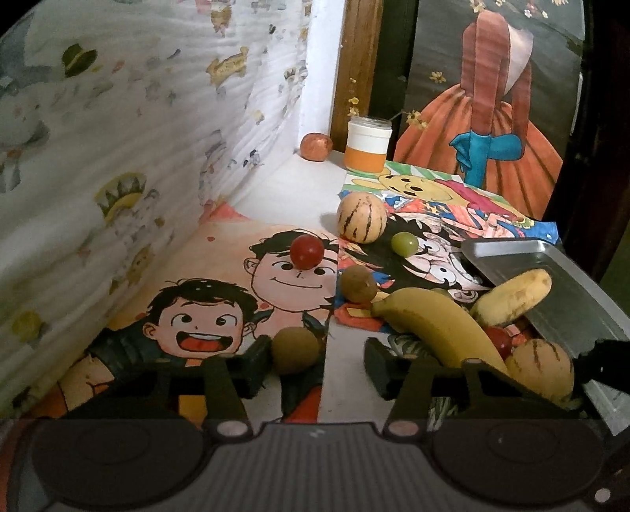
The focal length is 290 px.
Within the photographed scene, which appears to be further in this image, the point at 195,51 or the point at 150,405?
the point at 195,51

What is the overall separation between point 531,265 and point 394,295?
256mm

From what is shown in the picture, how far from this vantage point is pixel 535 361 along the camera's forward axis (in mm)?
125

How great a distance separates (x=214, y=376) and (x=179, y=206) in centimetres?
13.9

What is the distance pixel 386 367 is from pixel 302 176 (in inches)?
16.30

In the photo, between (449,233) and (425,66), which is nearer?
(449,233)

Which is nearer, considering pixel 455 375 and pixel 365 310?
pixel 455 375

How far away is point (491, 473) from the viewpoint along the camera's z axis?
37 mm

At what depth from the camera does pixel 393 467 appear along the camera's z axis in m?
0.045

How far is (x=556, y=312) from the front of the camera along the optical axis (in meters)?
0.234

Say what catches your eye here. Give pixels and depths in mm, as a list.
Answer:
- metal tray (555,274): 297 mm
- glossy red tomato (307,251): 237 mm
- small brown-green round fruit (295,349): 148 mm
- cartoon mat (197,315): 184 mm
- long yellow banana (437,327): 163 mm

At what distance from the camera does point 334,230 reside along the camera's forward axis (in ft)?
1.043

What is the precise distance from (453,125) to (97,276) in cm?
90.1

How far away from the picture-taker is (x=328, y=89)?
542 millimetres

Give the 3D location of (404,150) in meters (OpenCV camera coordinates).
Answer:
(0.260, -0.369, 0.791)

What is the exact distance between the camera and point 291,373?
15.3 cm

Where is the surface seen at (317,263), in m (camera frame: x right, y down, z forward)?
(0.000, -0.009, 0.246)

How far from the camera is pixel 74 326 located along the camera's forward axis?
0.333ft
